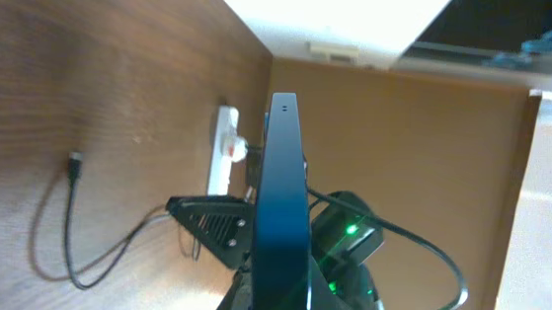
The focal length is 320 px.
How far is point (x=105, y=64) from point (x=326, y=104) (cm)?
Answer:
approx 77.1 centimeters
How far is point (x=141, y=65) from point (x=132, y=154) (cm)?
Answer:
approx 11.0 centimeters
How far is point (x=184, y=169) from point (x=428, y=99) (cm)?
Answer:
approx 76.9 centimeters
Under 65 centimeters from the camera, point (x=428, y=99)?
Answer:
nope
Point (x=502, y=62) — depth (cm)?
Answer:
Depth: 86.0 centimeters.
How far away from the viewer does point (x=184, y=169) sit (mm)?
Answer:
About 554 millimeters.
